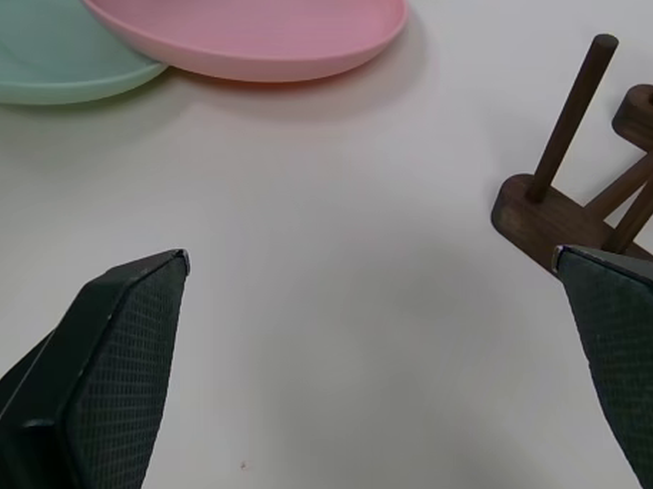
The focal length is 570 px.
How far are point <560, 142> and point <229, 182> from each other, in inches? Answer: 5.6 inches
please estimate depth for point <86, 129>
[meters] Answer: 0.264 meters
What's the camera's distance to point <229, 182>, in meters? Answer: 0.254 meters
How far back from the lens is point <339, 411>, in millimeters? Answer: 191 millimeters
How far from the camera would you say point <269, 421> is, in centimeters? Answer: 18.8 centimeters
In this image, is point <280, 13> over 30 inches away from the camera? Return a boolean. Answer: False
